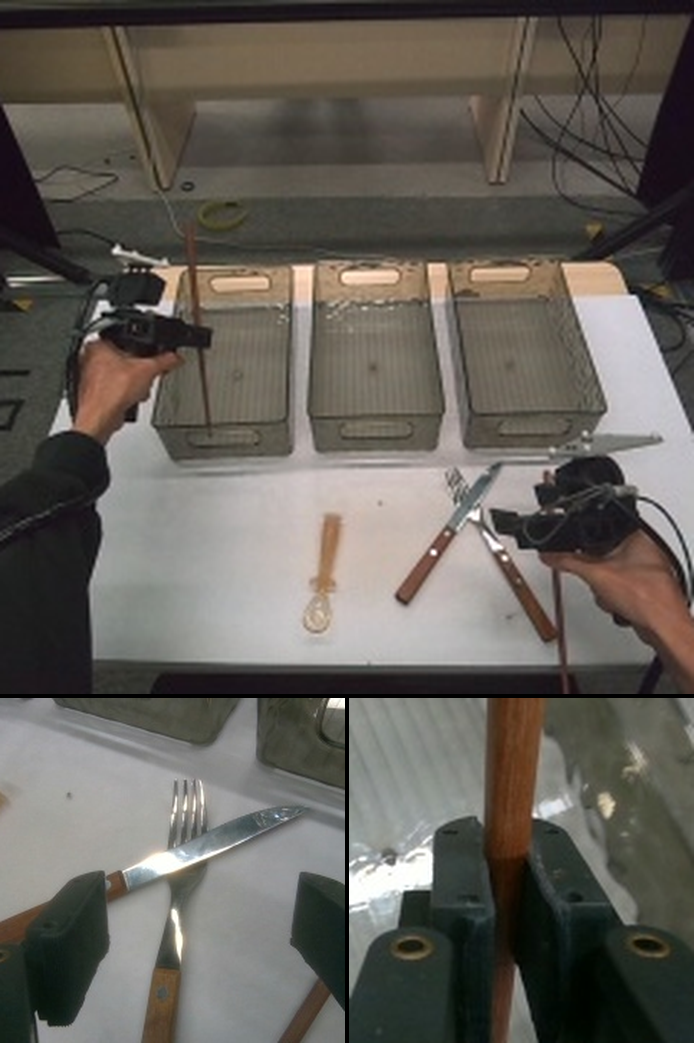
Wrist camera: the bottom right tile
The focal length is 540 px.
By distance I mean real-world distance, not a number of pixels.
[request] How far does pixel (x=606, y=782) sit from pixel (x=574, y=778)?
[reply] roughly 1.8 centimetres
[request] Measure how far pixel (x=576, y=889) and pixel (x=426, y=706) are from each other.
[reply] roughly 19.5 centimetres
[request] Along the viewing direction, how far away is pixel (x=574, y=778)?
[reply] roughly 22.0 centimetres
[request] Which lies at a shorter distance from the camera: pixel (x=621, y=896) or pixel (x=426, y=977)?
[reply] pixel (x=426, y=977)
